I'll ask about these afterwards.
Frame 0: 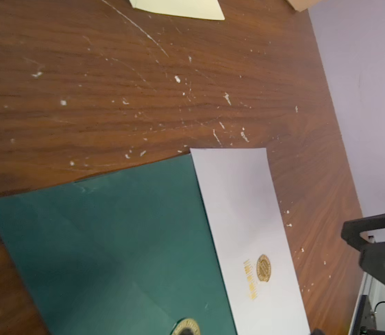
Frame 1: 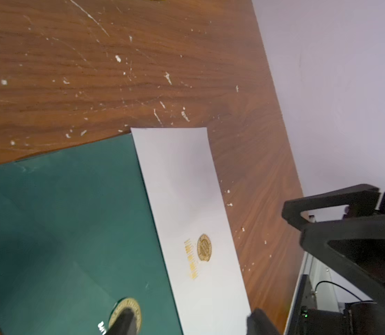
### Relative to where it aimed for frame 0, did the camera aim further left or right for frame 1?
right

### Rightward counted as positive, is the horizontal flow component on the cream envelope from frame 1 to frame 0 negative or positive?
positive

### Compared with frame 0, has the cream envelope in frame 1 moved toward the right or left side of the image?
left

